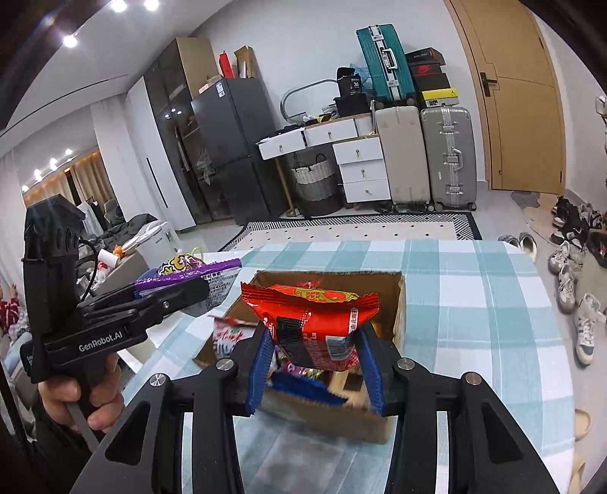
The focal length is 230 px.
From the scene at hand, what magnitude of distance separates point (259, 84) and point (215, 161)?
1.126 metres

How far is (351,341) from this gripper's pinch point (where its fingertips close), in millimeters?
27

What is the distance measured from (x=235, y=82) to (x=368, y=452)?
293.0 cm

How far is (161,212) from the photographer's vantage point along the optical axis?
338.1 centimetres

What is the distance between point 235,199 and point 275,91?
147.0 centimetres

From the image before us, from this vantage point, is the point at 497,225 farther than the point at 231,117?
No

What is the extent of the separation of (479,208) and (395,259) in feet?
6.244

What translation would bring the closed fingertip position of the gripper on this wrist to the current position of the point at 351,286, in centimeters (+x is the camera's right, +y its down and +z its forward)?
(4.9, -0.5, 18.4)

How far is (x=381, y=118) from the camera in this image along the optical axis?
156.9 centimetres

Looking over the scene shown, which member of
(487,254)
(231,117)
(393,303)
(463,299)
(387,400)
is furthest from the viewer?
(231,117)

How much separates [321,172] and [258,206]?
0.902m

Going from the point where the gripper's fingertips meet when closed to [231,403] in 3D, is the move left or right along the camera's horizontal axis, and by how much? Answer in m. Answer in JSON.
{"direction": "left", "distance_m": 0.028}

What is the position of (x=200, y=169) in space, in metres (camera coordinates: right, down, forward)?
(-1.656, -1.360, 2.892)

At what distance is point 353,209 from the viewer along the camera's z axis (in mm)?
2296

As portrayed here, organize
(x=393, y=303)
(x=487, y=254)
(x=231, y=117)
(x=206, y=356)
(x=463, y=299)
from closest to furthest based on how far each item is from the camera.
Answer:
(x=206, y=356), (x=393, y=303), (x=463, y=299), (x=487, y=254), (x=231, y=117)

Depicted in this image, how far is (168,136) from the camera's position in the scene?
8.719ft

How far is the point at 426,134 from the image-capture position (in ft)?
4.937

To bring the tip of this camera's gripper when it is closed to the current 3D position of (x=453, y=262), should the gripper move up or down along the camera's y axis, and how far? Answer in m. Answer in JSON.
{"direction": "up", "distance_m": 0.037}

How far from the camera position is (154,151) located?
9.064ft

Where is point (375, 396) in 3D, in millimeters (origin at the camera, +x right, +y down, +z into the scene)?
(21, 47, 70)

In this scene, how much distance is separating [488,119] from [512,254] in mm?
2596

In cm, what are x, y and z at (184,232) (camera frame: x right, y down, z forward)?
(-232.4, -54.4, 367.7)

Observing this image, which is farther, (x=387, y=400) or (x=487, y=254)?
(x=487, y=254)

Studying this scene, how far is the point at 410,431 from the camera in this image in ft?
0.151

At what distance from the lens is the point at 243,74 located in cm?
204.8

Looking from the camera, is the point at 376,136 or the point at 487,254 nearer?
the point at 487,254

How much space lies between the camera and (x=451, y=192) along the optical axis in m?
1.679
